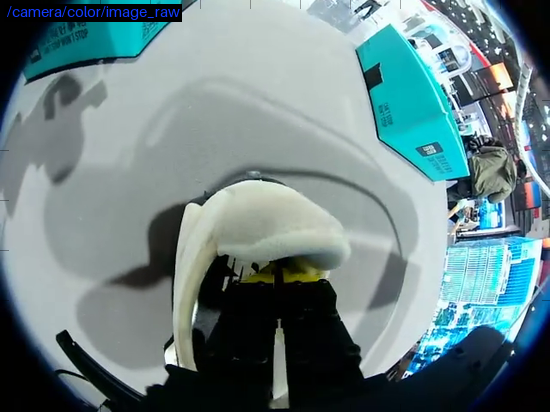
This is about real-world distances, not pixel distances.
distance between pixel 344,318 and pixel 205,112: 31.1 cm
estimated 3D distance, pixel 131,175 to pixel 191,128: 7.3 cm
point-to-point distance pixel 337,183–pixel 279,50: 22.2 cm
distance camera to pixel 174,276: 12.9 cm
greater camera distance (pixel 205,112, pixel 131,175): Pixel 205,112
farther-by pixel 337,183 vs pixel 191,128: 7.0 cm
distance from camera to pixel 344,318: 20.6 cm
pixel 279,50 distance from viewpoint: 21.4 cm
